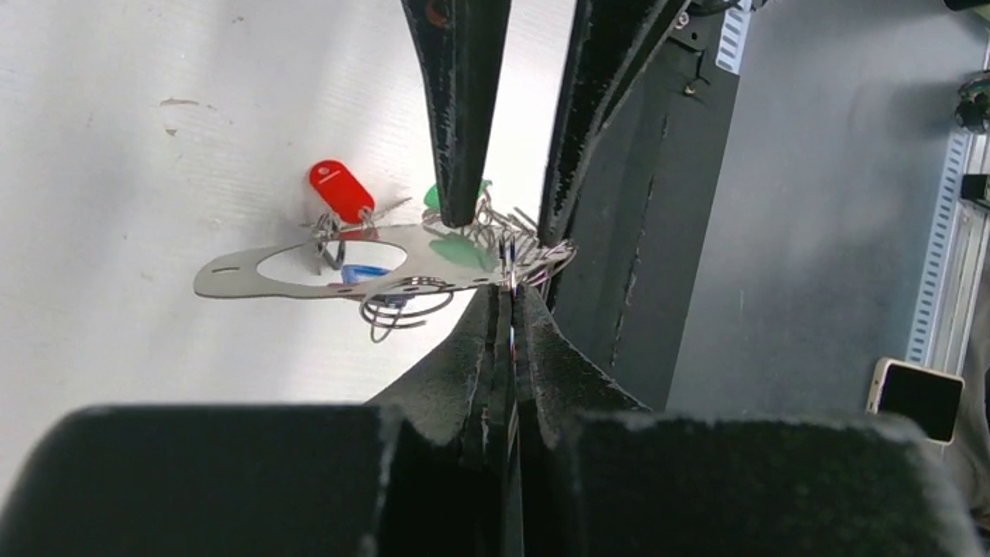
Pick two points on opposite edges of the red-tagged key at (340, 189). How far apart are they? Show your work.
Physical size ~ 4.1 cm
Edges: (317, 163), (364, 216)
Size in pixels = sqrt((364 - 317)**2 + (216 - 163)**2) = 71 px
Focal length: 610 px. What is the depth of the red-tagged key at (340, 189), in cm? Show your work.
Depth = focal length * physical size / size in pixels = 610 * 4.1 / 71 = 35.2 cm
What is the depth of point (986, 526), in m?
0.78
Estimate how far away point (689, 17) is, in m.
0.48
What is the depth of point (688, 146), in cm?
49.4
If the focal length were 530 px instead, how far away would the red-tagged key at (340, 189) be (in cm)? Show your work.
Depth = focal length * physical size / size in pixels = 530 * 4.1 / 71 = 30.6 cm
